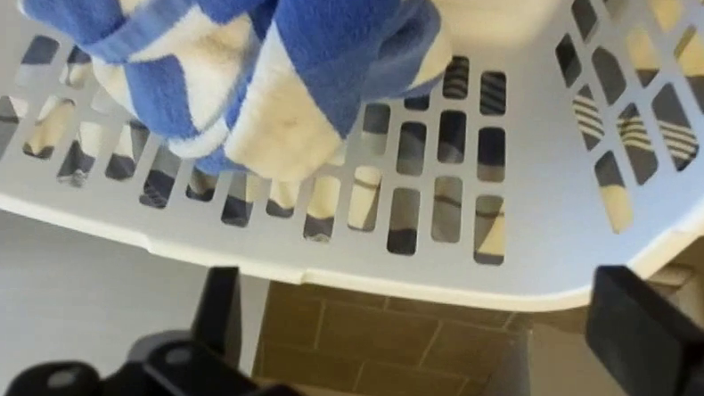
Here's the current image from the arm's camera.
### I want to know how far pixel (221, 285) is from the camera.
14.2 centimetres

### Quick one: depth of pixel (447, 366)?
179.3 centimetres

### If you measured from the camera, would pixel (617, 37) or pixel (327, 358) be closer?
pixel (617, 37)

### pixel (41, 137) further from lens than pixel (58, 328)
no

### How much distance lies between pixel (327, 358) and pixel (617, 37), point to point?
153.9 centimetres

